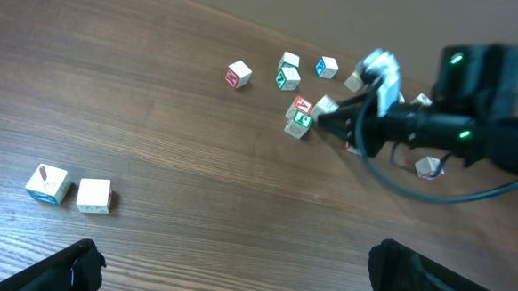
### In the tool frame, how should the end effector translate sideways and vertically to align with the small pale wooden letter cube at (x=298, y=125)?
Move 9.1 cm to the right and 9.1 cm down.

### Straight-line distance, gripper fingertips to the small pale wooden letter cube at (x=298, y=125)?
That's about 38.2 cm.

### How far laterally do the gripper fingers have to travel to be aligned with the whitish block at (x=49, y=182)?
Close to 20.1 cm to the left.

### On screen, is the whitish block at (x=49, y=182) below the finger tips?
No.

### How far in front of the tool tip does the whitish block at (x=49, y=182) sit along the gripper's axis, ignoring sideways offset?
Looks like 18.5 cm.

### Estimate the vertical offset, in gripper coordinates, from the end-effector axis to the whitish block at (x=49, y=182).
The TCP, moving up or down in the end effector's frame to center on the whitish block at (x=49, y=182), needs to go 9.0 cm down.

